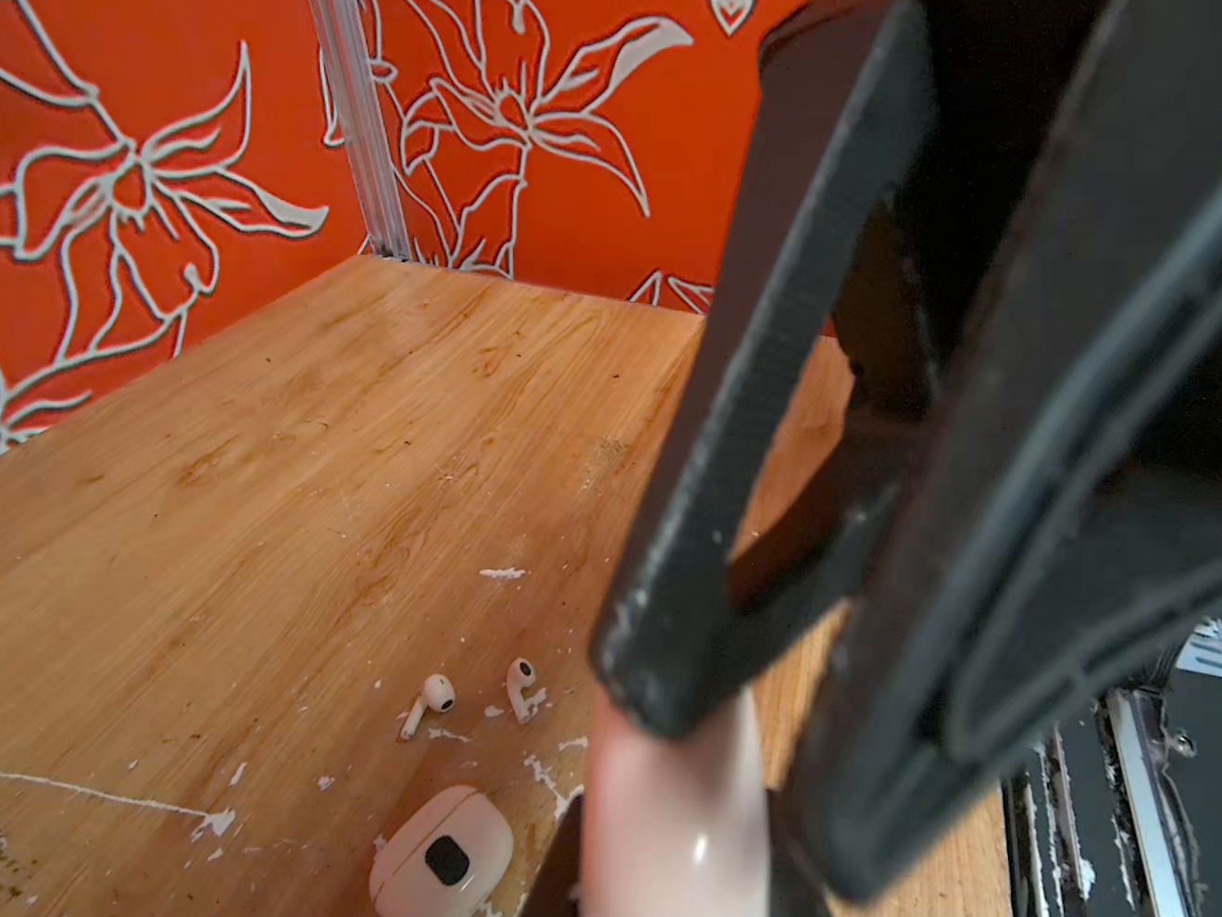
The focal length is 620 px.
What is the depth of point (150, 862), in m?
0.27
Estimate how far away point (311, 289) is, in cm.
70.1
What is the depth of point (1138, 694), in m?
0.34
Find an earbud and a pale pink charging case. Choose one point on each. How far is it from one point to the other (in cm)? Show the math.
Earbud: at (433, 699), depth ≈ 32.2 cm
Pale pink charging case: at (445, 857), depth ≈ 26.5 cm
Gap in the image plane ≈ 5.0 cm
Depth gap = 32.2 - 26.5 = 5.7 cm
Total distance = sqrt(gap in the image plane^2 + depth gap^2) = sqrt(5.0^2 + 5.7^2) = 7.6 cm
